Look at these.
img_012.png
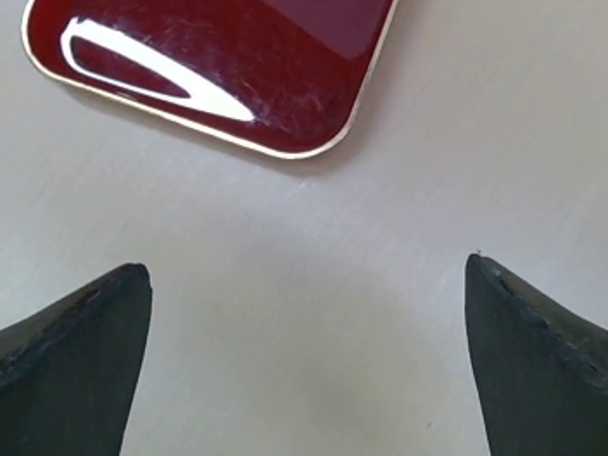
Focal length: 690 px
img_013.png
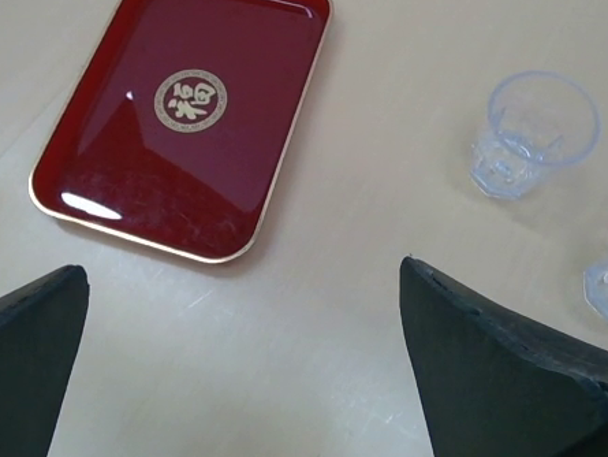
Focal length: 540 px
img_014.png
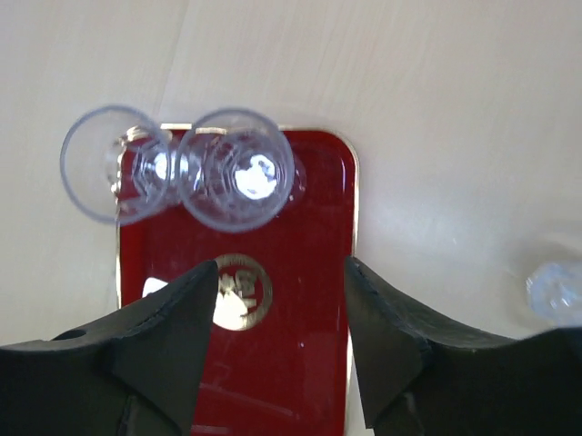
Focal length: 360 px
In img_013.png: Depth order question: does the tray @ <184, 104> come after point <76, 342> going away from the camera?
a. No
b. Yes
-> b
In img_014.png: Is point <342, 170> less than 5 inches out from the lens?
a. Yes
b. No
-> b
